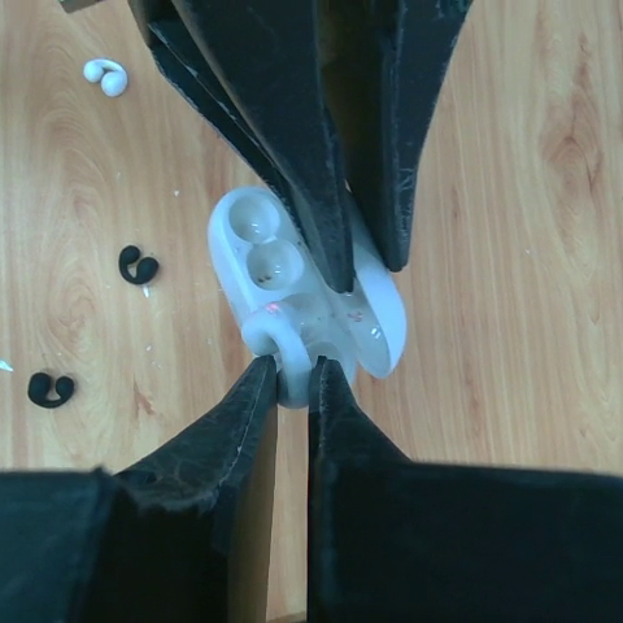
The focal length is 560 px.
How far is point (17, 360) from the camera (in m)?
0.357
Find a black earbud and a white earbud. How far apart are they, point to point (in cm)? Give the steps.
Black earbud: at (42, 379), depth ≈ 35.0 cm
White earbud: at (103, 70), depth ≈ 37.6 cm
Gap in the image plane ≈ 20.8 cm
Depth gap = 37.6 − 35.0 = 2.6 cm
Straight-line distance = √(gap in the image plane² + depth gap²) = √(20.8² + 2.6²) = 21.0 cm
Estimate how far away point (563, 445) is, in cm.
43.3
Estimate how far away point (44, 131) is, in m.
0.368
